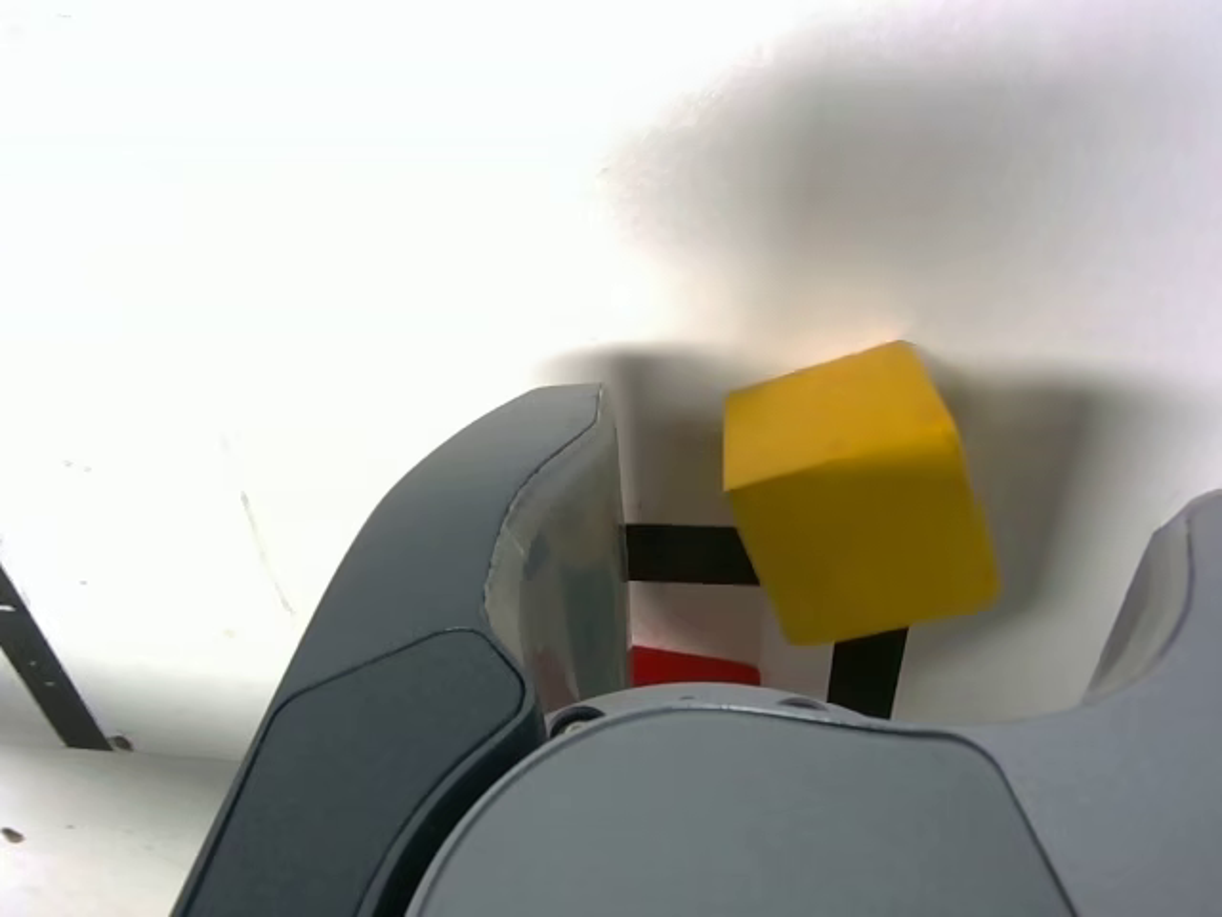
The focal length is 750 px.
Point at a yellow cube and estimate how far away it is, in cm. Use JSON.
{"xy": [860, 516], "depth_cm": 13.3}
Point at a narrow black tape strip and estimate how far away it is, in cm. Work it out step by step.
Location: (867, 663)
Endpoints: (833, 661), (897, 674)
Span in the image = √((897 - 833)² + (674 - 661)²) = 65 px
Physical span ≈ 1.8 cm
Depth = focal length × physical span / span in the image = 750 × 1.8 / 65 = 20.8 cm
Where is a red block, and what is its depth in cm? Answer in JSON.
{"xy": [655, 667], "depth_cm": 21.1}
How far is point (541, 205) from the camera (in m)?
0.152
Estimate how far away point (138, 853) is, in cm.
30.7
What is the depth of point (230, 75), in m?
0.147
